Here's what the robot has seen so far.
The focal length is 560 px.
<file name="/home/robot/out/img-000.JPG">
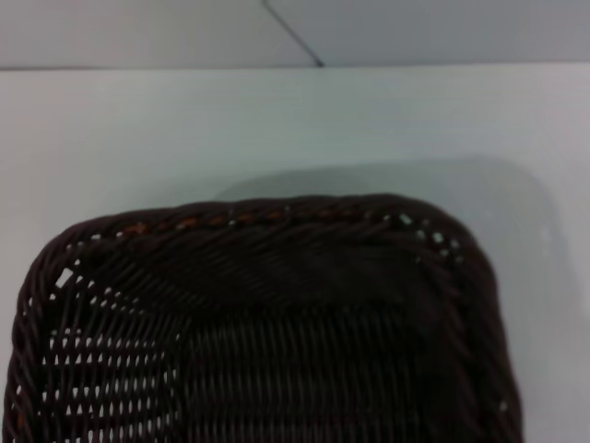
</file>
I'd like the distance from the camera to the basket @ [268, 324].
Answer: 34.0 cm
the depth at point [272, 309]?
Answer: 33.9 cm
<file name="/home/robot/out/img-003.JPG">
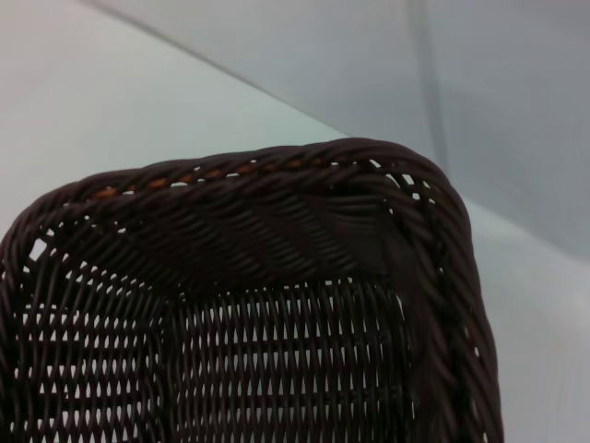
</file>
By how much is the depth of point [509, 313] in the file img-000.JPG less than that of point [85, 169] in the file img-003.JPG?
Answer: 18.8 cm
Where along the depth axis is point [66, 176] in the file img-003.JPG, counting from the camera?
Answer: 50.7 cm
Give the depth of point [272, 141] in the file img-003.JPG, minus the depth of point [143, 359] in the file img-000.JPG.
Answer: 13.0 cm
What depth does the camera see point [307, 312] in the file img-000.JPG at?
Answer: 33.4 cm
